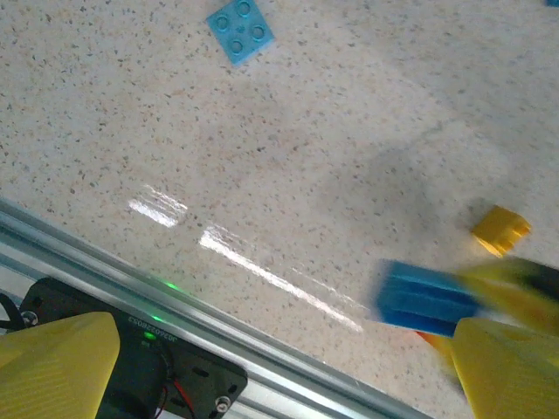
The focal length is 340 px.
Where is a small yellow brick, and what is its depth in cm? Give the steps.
Pixel: (500, 230)
Edges: (485, 214), (514, 243)
Span in the image = √((514 − 485)² + (243 − 214)²) = 41 px
Physical span ≈ 3.3 cm
Distance = focal length × physical span / span in the image = 340 × 3.3 / 41 = 27.4 cm
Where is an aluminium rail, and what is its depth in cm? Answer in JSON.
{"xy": [218, 346], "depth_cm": 30.7}
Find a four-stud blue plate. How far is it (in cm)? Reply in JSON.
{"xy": [238, 30], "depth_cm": 21.2}
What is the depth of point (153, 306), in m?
0.293
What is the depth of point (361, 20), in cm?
23.5
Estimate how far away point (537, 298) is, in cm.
16.1
